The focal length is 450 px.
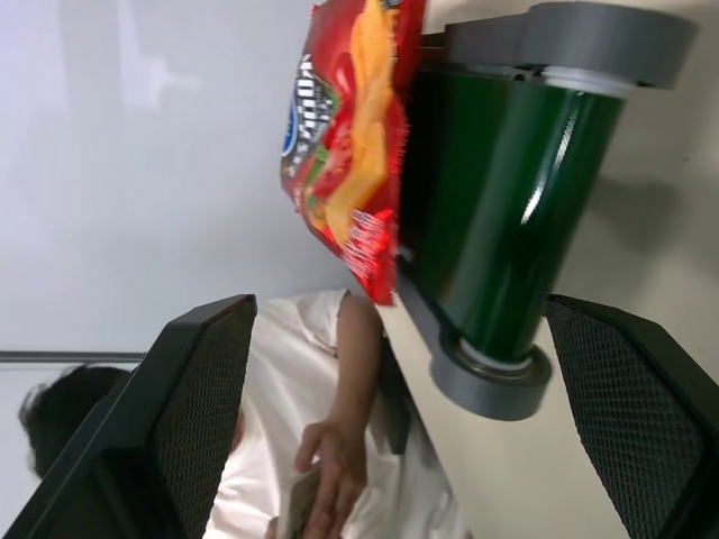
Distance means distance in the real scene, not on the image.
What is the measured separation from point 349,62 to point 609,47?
0.128 meters

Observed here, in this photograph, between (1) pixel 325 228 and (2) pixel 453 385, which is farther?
(1) pixel 325 228

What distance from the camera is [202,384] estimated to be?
72 millimetres

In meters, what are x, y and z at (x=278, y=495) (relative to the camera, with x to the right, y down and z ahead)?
(-0.118, 0.321, 0.635)

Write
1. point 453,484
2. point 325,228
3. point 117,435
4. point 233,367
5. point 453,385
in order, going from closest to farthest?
point 117,435
point 233,367
point 453,385
point 325,228
point 453,484

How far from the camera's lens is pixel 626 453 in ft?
0.239

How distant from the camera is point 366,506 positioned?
615 millimetres

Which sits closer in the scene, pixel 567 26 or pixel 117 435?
pixel 117 435

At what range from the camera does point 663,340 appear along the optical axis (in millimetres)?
73

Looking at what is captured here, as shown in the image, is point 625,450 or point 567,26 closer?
point 625,450

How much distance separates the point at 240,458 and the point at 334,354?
0.230 metres

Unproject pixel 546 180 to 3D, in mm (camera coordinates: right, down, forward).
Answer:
(47, -23, 111)

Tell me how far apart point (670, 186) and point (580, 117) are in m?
0.065

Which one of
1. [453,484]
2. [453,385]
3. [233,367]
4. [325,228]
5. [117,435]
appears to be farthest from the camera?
[453,484]

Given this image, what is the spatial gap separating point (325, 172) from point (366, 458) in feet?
1.566

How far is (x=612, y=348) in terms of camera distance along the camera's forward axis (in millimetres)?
77

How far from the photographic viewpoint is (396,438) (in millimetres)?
603

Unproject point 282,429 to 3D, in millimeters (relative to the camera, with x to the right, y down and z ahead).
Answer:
(-120, 244, 687)

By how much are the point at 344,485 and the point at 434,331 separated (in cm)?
41.7

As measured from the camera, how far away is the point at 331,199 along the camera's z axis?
0.720 feet

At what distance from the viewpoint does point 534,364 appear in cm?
14.4

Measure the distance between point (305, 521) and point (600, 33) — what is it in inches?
20.76

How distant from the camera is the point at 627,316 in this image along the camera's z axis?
0.081 m
